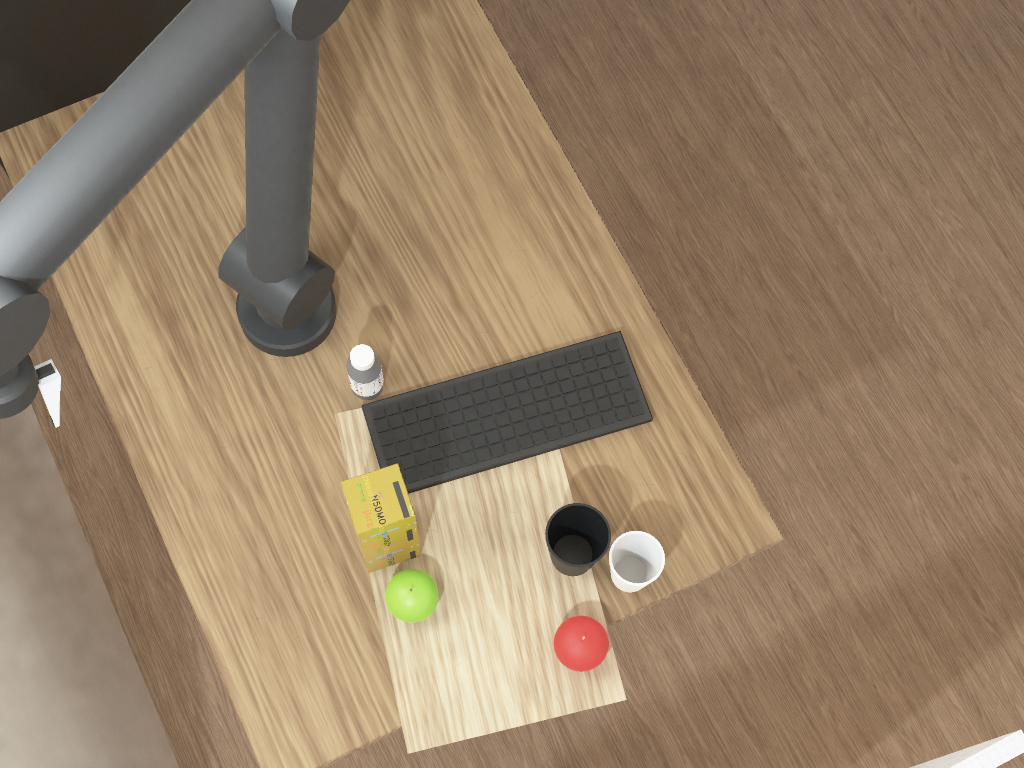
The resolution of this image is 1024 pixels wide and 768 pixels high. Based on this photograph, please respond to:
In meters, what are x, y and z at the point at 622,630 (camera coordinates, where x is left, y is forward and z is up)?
(-0.208, 2.741, -0.464)

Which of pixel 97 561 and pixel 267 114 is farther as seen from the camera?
pixel 97 561

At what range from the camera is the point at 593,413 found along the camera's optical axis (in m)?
1.896

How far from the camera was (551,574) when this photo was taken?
6.033ft

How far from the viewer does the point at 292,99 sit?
4.896ft

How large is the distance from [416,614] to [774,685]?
1157 mm

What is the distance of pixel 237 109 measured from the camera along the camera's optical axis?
2058 millimetres

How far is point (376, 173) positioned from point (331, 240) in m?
0.119

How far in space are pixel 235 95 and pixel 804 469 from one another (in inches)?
54.24

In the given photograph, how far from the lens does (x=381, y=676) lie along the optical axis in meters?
1.790

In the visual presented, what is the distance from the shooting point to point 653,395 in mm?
1927

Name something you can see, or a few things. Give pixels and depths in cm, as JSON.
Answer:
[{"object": "keyboard", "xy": [508, 412], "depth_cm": 189.7}, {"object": "cup", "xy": [635, 560], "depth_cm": 184.5}]

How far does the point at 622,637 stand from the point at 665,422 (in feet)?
3.037

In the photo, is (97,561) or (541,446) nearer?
(541,446)

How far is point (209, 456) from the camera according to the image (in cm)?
188.1

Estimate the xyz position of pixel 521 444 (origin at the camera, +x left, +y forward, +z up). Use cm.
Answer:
(-1.2, 187.9, -7.8)

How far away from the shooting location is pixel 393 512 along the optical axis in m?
1.657

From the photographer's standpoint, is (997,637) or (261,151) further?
(997,637)
